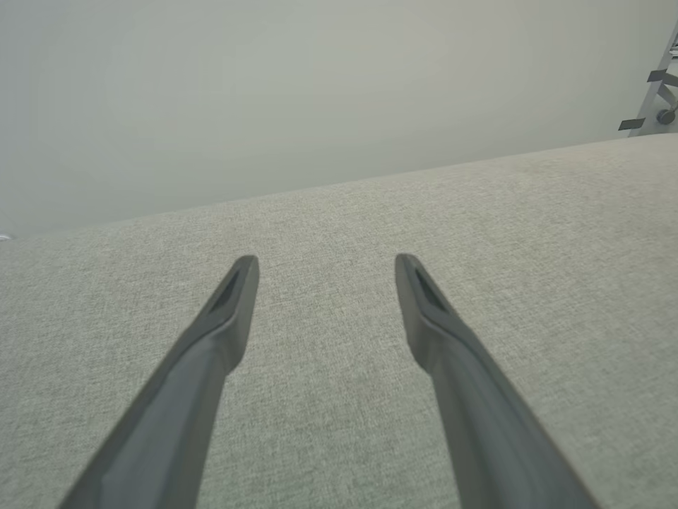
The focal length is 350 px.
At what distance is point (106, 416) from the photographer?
14.3 centimetres

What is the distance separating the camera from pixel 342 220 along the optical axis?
10.69 inches

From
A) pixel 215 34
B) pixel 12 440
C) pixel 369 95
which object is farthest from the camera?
pixel 369 95

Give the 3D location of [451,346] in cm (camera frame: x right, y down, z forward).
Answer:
(2.4, 1.9, 7.6)

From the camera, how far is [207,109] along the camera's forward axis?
46.4cm

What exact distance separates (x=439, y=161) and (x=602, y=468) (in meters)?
0.56

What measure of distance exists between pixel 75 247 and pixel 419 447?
27.7cm

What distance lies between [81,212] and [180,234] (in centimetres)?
37.2

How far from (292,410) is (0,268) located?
0.847 feet

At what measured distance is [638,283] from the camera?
0.21 meters

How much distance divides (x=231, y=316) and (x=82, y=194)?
0.56 meters

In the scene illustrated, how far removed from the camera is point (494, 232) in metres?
0.25

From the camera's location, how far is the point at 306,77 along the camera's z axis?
476mm

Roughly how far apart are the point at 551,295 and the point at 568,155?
0.28 meters

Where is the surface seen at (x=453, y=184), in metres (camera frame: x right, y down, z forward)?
(0.108, -0.067, 0.331)

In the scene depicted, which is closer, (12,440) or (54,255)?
(12,440)

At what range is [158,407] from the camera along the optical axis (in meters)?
0.06

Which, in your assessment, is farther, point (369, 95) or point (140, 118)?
point (369, 95)

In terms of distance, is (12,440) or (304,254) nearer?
(12,440)

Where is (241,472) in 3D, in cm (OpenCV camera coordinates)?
(-3.7, 8.2, 12.8)

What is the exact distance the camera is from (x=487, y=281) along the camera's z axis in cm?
20.9

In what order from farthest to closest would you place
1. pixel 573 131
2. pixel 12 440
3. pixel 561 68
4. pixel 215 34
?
pixel 573 131 > pixel 561 68 > pixel 215 34 > pixel 12 440

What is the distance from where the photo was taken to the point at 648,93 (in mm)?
671
